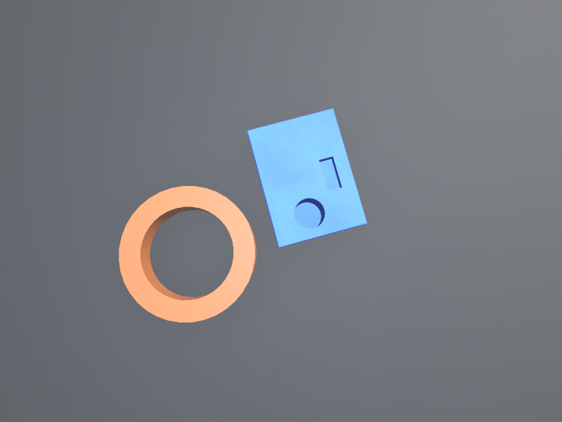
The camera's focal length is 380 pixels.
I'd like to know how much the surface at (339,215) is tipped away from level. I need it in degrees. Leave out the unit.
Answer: 0
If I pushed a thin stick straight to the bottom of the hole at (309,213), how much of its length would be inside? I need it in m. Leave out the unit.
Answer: 0.027
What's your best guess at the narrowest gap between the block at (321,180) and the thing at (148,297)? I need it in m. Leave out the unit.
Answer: 0.018
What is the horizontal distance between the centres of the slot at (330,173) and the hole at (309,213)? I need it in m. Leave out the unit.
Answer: 0.037
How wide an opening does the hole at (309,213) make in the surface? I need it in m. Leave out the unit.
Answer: 0.025
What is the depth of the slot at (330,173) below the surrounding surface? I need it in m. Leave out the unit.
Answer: 0.009
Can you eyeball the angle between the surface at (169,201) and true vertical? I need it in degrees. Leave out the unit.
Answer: 90
